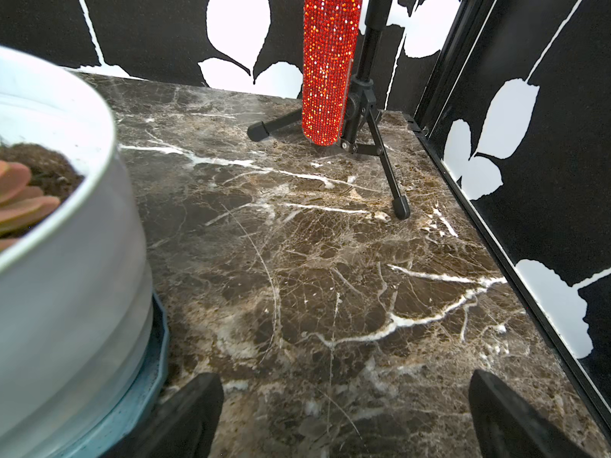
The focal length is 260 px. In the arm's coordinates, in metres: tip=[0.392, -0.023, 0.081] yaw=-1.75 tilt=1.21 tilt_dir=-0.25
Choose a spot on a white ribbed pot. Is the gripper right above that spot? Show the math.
White ribbed pot: at (64, 288)
Spot straight below the gripper: (321, 418)
Gap right in the image ≈ -0.078 m
Gap up in the image ≈ 0.007 m
Image right, in the arm's axes = (cos(yaw), sin(yaw)) = (cos(-1.75), sin(-1.75)) = (-0.178, -0.984)
Image up, in the arm's axes = (-sin(yaw), cos(yaw)) = (0.984, -0.178)
Move = gap right × image right + gap up × image up = -0.078 × (-0.178, -0.984) + 0.007 × (0.984, -0.178) = (0.021, 0.076) m
Target = tip + move = (0.392, -0.023) + (0.021, 0.076) = (0.413, 0.053) m
Distance to move = √(0.021² + 0.076²) = 0.079 m
Lined up (within 0.02 m)? 0.079 ≥ 0.02, so no
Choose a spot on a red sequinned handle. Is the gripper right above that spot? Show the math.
Red sequinned handle: at (331, 16)
Spot straight below the gripper: (321, 418)
Gap right in the image ≈ -0.021 m (measured parallel to the ground, though from here the point appears right of the landing spot)
Gap up in the image ≈ 0.180 m
Image right, in the arm's axes = (cos(yaw), sin(yaw)) = (cos(-1.75), sin(-1.75)) = (-0.178, -0.984)
Image up, in the arm's axes = (-sin(yaw), cos(yaw)) = (0.984, -0.178)
Move = gap right × image right + gap up × image up = -0.021 × (-0.178, -0.984) + 0.180 × (0.984, -0.178) = (0.181, -0.011) m
Target = tip + move = (0.392, -0.023) + (0.181, -0.011) = (0.573, -0.034) m
Distance to move = √(0.181² + (-0.011)²) = 0.181 m
Lined up (within 0.02 m)? 0.181 ≥ 0.02, so no
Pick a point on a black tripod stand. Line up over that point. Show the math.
Black tripod stand: at (362, 112)
Spot straight below the gripper: (321, 418)
Gap right in the image ≈ 0.020 m
Gap up in the image ≈ 0.234 m
Image right, in the arm's axes = (cos(yaw), sin(yaw)) = (cos(-1.75), sin(-1.75)) = (-0.178, -0.984)
Image up, in the arm's axes = (-sin(yaw), cos(yaw)) = (0.984, -0.178)
Move = gap right × image right + gap up × image up = 0.020 × (-0.178, -0.984) + 0.234 × (0.984, -0.178) = (0.227, -0.061) m
Target = tip + move = (0.392, -0.023) + (0.227, -0.061) = (0.619, -0.084) m
Distance to move = √(0.227² + (-0.061)²) = 0.235 m
Lined up before the move (within 0.02 m)? 0.235 ≥ 0.02, so no
